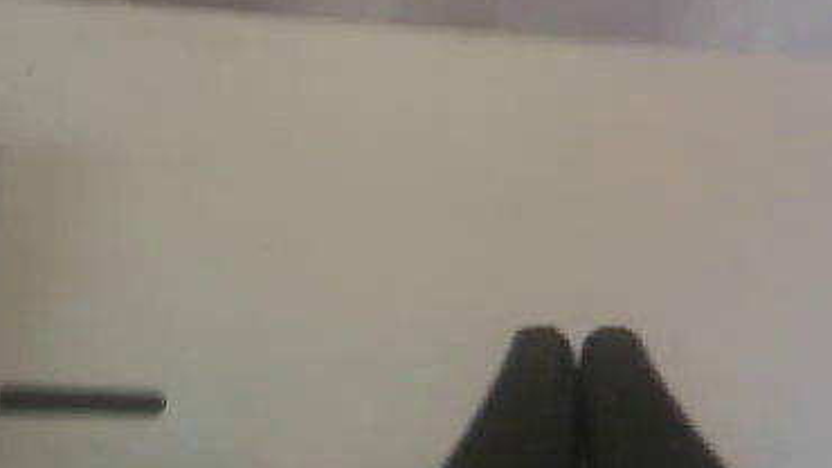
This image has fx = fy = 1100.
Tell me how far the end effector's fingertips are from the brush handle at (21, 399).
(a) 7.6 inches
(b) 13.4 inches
(b) 13.4 inches
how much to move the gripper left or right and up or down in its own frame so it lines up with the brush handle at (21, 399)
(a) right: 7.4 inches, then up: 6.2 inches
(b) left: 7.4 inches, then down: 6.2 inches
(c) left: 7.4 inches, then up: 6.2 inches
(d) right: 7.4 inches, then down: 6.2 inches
(b) left: 7.4 inches, then down: 6.2 inches
